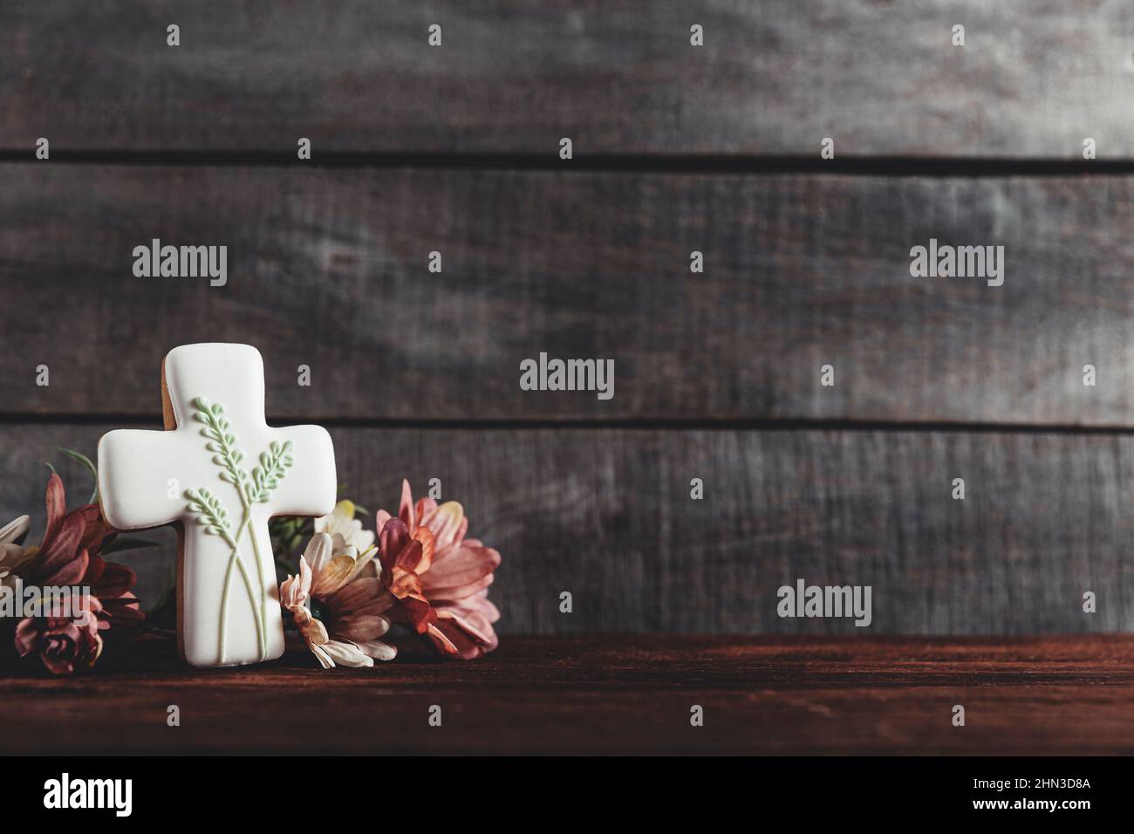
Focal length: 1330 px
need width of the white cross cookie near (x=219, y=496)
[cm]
About 7.2 centimeters

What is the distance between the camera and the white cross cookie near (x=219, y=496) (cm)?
About 41.2 centimeters

